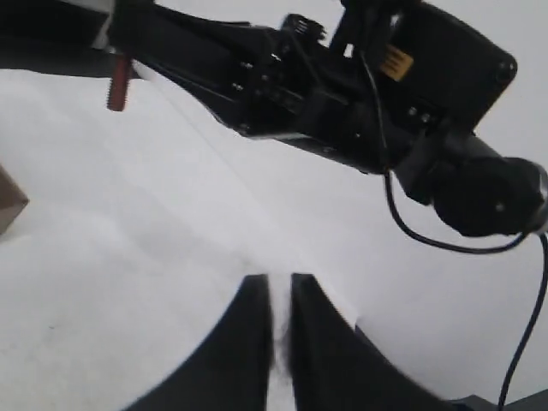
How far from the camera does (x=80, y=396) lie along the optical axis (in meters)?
0.319

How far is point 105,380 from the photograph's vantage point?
34.1 cm

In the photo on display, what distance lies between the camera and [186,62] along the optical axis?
0.780ft

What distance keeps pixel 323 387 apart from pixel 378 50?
21.7 centimetres

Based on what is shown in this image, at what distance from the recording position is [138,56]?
238mm

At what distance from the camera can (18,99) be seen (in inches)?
19.25

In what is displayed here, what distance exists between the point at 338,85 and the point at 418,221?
0.506 metres

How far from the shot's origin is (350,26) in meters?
0.255

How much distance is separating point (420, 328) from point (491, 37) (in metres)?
0.478

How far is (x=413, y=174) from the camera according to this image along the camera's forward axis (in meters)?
0.273

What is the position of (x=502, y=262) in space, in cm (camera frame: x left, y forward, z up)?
(-35.6, 66.8, -11.8)

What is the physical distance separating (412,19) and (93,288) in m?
0.342

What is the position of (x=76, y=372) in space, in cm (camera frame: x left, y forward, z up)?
(15.2, 32.9, -14.3)

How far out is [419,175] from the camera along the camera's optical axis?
27.1 centimetres

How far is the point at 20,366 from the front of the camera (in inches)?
11.93

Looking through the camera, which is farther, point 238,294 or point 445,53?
point 445,53

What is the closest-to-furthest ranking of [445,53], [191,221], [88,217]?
[445,53] → [88,217] → [191,221]

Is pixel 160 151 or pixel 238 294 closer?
pixel 238 294

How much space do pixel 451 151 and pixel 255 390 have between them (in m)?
0.229

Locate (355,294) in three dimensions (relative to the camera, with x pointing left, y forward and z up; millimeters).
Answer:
(-146, 761, -194)

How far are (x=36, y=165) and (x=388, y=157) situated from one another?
14.27 inches

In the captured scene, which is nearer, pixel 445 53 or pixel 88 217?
pixel 445 53

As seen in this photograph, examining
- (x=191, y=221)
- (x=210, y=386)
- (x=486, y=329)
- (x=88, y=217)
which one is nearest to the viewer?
(x=210, y=386)
